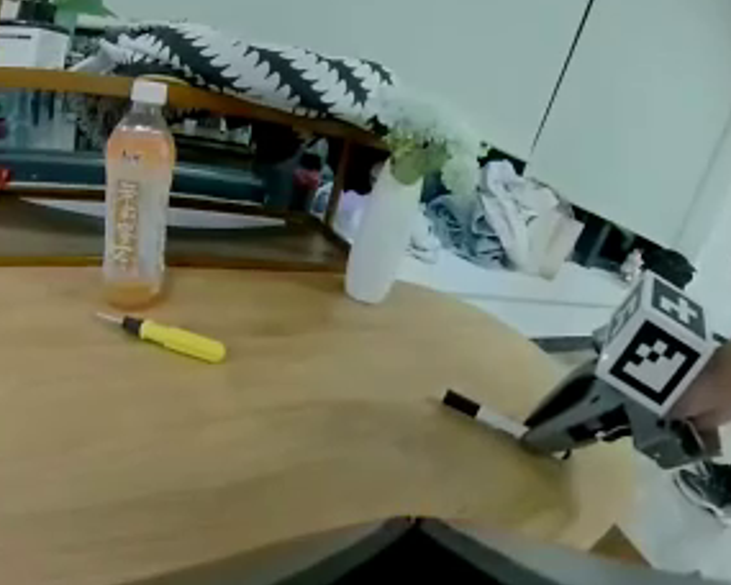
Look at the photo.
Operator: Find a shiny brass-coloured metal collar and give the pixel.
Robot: not in view
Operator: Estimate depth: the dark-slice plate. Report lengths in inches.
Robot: not in view
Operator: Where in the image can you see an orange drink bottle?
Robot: (x=134, y=203)
